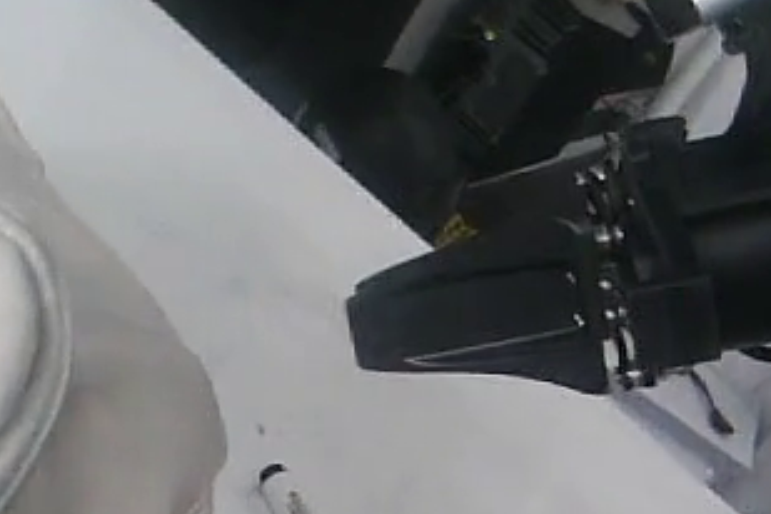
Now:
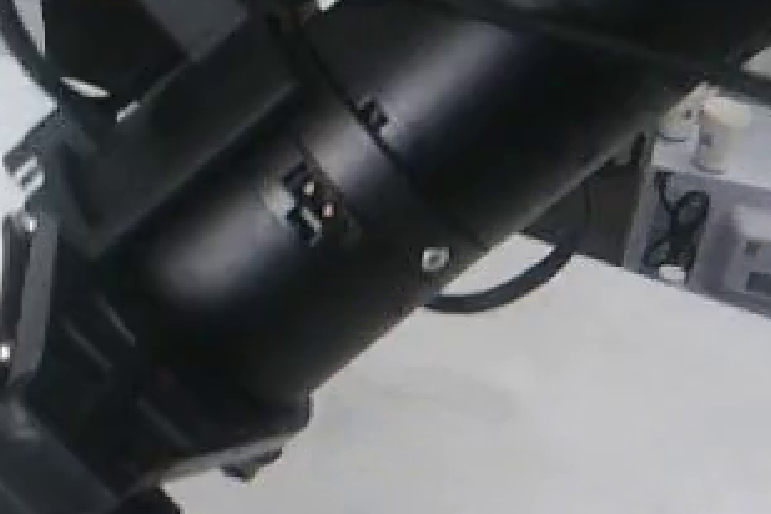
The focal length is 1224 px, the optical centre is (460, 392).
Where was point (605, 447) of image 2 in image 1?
[425, 397]
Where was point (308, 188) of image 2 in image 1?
moved
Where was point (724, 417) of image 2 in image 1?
[520, 421]
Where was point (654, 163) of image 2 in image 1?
hidden
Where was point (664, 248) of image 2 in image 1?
hidden
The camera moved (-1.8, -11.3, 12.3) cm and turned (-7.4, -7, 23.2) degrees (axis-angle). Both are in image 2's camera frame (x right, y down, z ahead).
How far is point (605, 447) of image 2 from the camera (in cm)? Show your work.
Same point in image 1: (425, 397)
Lens distortion: small
Corrected for the turn = (425, 397) rotated by (7.4, 7, -23.2) degrees = (544, 225)
Disparity in y = 225 − 447 = -222 px
Pixels from centre = 225 − 392 = -167 px
Depth = (focal length × move down − pixels from centre × move ahead) ÷ disparity = (1224 × (-11.3) − (-167) × 12.3) ÷ (-222) = (-13831.2 − (-2054.1)) ÷ (-222) = -11777.1 ÷ (-222) = 53.1 cm
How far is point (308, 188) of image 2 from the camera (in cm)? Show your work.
Same point in image 1: it moved, so can't triangulate
Estimated depth ≈ 19.7 cm
